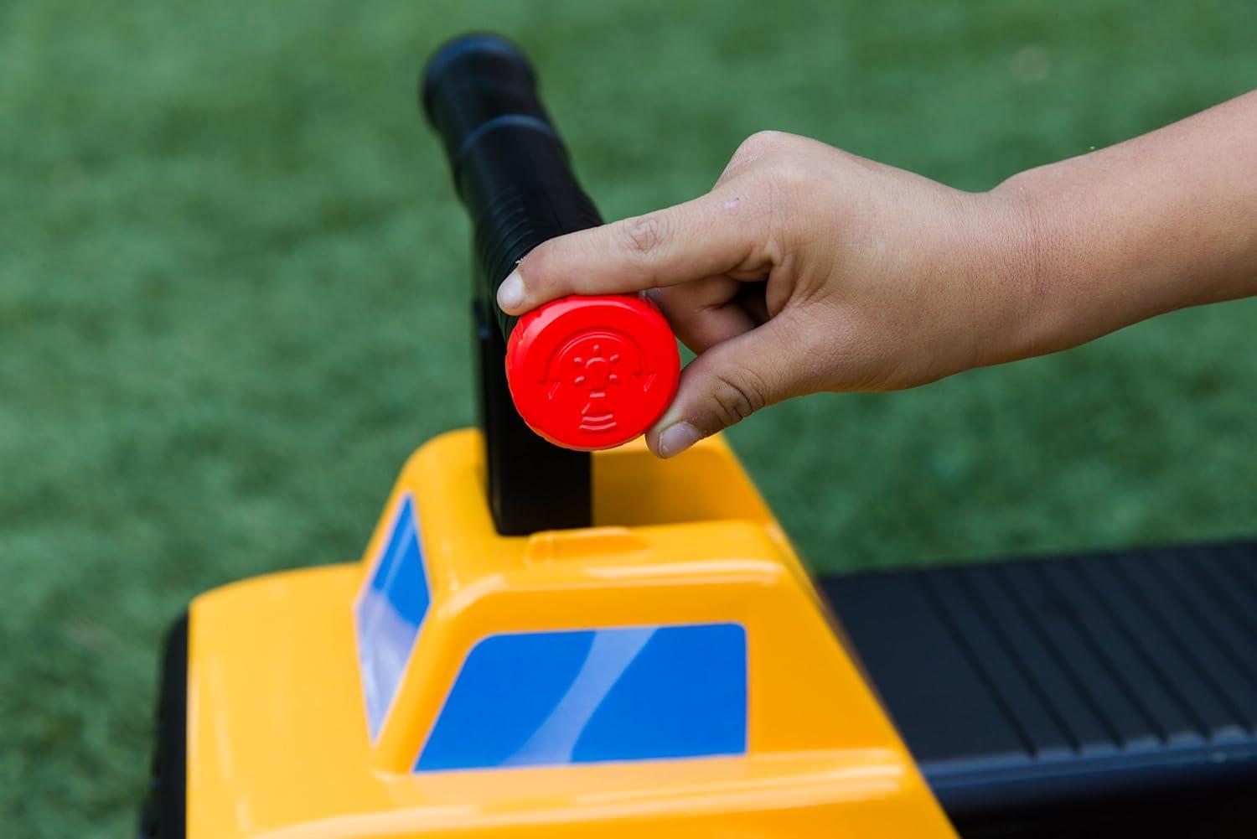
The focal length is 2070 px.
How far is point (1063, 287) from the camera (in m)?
0.45
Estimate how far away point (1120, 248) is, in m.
0.45
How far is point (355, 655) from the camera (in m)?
0.54
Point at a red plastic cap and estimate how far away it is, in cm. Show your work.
Pixel: (592, 369)
Edge pixels: (509, 382), (679, 354)
Apparent size = √((679 − 509)² + (382 − 354)²) = 172 px
True size ≈ 3.5 cm
Depth = focal length × true size ÷ apparent size = 2070 × 3.5 ÷ 172 = 42.1 cm
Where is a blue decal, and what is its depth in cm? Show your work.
Pixel: (593, 697)
Edge pixels: (437, 717), (744, 680)
Apparent size = √((744 − 437)² + (717 − 680)²) = 309 px
True size ≈ 7.2 cm
Depth = focal length × true size ÷ apparent size = 2070 × 7.2 ÷ 309 = 48.2 cm
